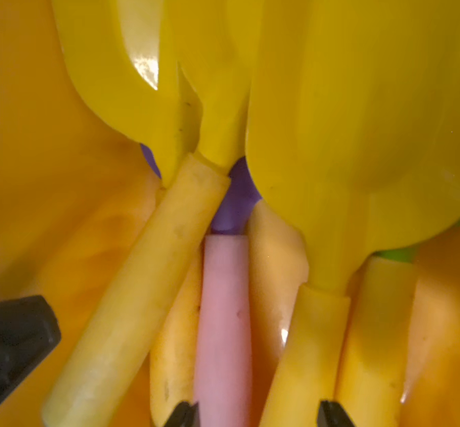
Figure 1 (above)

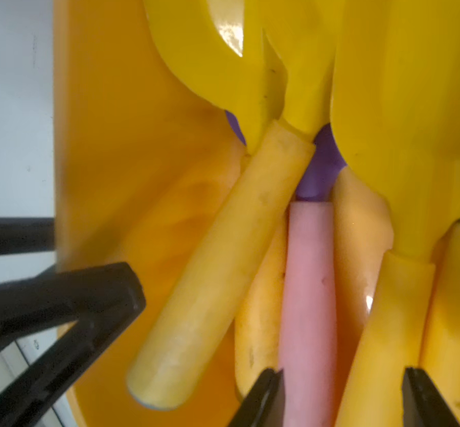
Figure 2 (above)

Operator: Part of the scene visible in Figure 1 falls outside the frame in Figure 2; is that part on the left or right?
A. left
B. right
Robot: B. right
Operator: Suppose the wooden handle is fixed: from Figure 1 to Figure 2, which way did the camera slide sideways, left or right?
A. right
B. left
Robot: B. left
